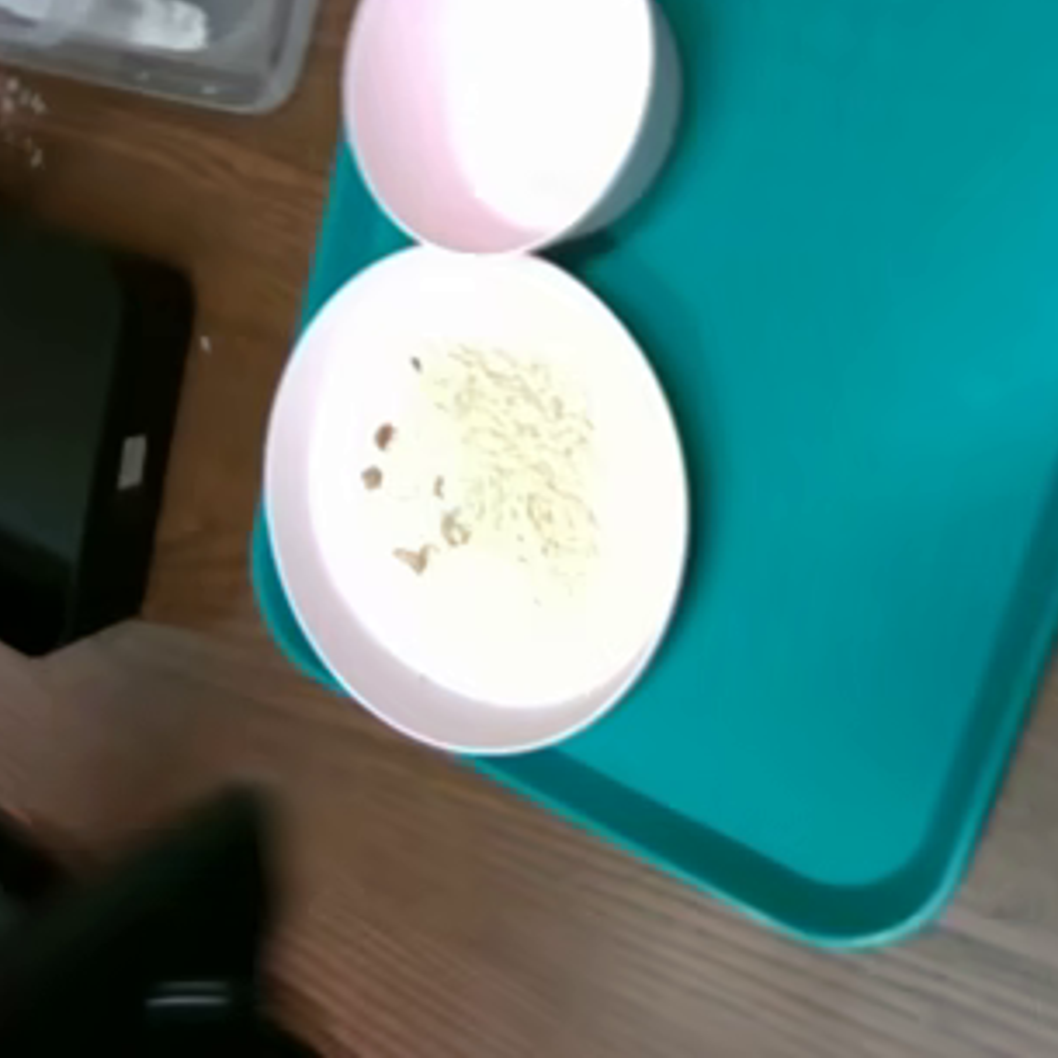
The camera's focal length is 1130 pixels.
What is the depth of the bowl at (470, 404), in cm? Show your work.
Real size ~ 18.0 cm
Edges: (452, 747), (499, 256)
Size in pixels = sqrt((499 - 452)**2 + (747 - 256)**2) = 493 px
Depth = focal length * real size / size in pixels = 1130 * 18.0 / 493 = 41.3 cm
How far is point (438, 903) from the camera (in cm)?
44.7
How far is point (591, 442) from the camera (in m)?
0.397
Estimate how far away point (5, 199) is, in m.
0.542
